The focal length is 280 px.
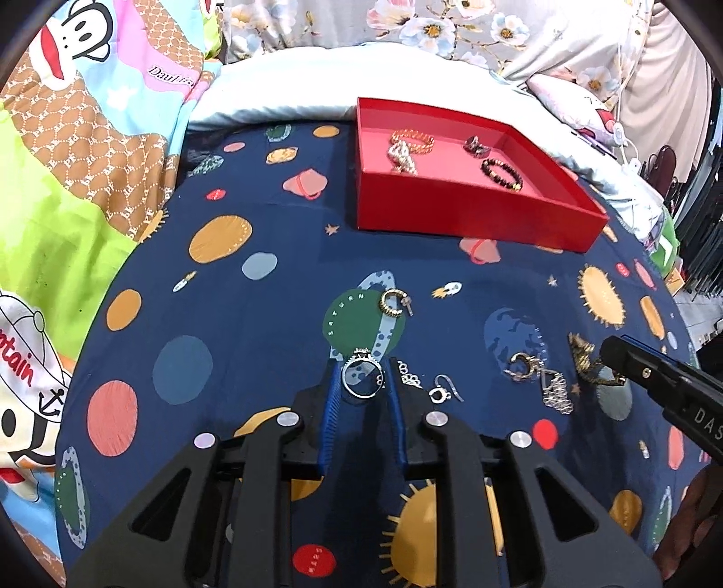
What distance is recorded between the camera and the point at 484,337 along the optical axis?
0.159 meters

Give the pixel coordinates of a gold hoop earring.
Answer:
[392,301]

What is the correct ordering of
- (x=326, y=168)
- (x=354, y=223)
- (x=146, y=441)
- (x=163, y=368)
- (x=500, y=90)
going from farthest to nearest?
1. (x=500, y=90)
2. (x=326, y=168)
3. (x=354, y=223)
4. (x=163, y=368)
5. (x=146, y=441)

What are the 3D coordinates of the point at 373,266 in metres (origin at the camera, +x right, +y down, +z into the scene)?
(0.008, -0.018, 0.184)

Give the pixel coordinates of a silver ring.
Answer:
(360, 379)

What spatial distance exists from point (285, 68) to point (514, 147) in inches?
23.43

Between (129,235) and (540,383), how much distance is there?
397 millimetres

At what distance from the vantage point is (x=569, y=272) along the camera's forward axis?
0.662 ft

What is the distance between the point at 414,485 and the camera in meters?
0.106

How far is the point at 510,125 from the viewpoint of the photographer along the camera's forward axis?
32.5cm

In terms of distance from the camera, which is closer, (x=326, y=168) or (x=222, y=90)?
(x=326, y=168)

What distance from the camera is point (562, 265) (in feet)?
0.675

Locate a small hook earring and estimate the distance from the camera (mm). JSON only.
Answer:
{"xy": [440, 392], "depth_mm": 136}

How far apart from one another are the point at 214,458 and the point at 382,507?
3.22 inches

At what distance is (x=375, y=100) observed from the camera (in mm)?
310

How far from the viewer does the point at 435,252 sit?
0.649 feet

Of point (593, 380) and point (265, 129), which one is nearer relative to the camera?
point (593, 380)

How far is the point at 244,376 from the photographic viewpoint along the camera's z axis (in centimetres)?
13.2

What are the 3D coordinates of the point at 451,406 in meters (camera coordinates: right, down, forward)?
(0.047, 0.059, 0.131)

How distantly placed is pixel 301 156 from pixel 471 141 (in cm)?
23.1
